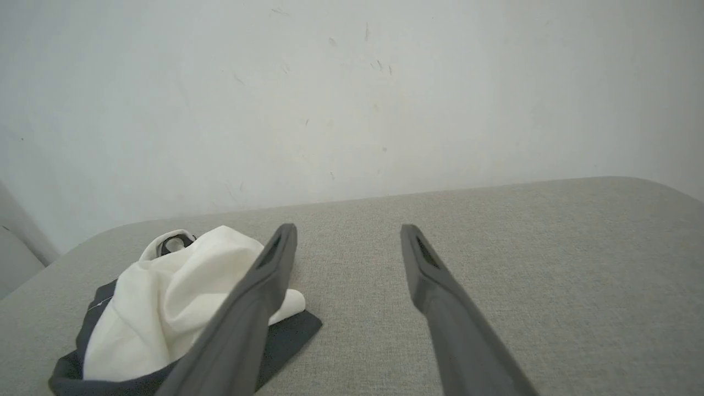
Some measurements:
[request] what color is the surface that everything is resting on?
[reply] greyish beige
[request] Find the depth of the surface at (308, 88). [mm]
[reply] Roughly 518 mm
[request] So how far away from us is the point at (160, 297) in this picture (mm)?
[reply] Roughly 194 mm
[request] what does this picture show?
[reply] a robot gripper's two fingers are over a fabric-like surface with a crumpled white and dark cloth item on the left and a scuffed pale wall behind.
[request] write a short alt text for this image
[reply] gripper fingers near a bundled cloth item on a plain surface by a wall.
